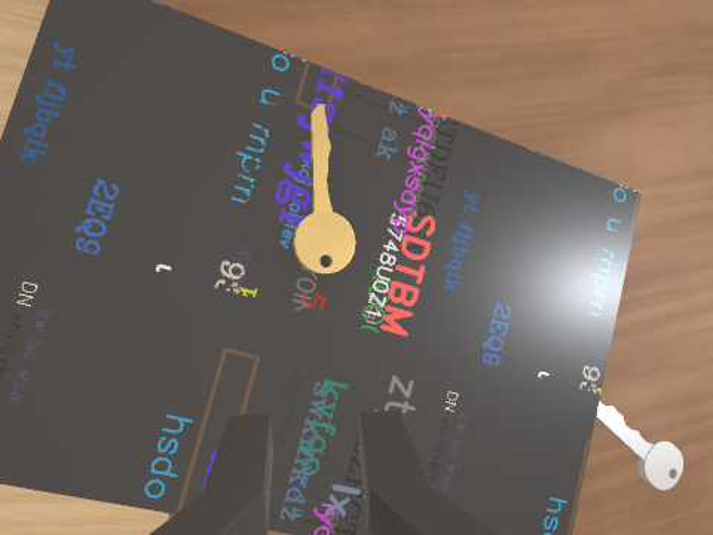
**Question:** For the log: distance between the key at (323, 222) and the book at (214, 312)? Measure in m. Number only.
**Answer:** 0.04

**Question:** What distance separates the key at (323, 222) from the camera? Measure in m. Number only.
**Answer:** 0.16

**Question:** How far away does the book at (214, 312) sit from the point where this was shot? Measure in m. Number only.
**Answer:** 0.15

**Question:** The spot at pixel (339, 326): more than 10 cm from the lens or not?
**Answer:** yep

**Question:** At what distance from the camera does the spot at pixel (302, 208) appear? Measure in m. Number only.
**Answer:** 0.16

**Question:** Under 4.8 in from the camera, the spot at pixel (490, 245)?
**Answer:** nope

